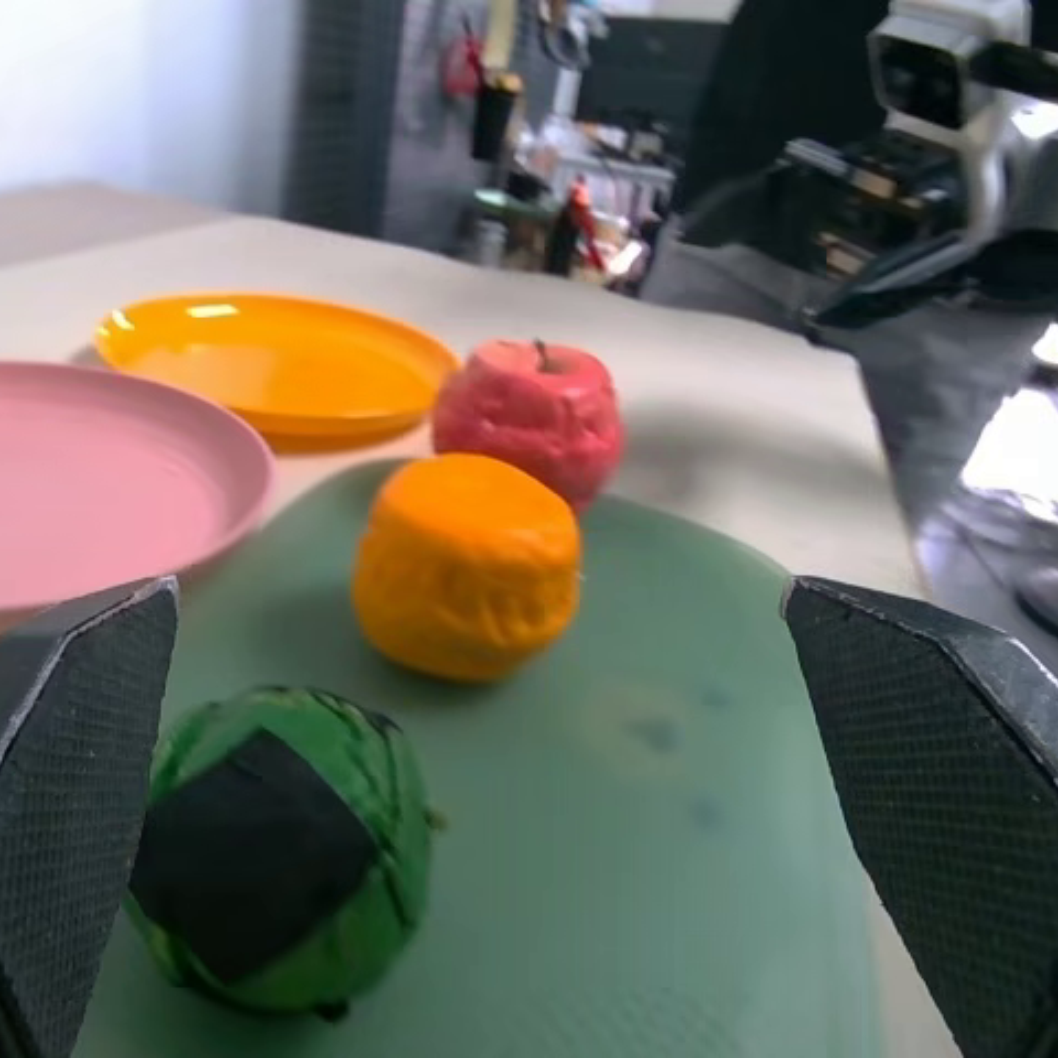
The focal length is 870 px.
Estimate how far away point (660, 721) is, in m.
0.267
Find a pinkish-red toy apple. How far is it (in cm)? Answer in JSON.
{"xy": [532, 406], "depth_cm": 33.1}
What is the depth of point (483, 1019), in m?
0.175
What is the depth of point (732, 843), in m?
0.228
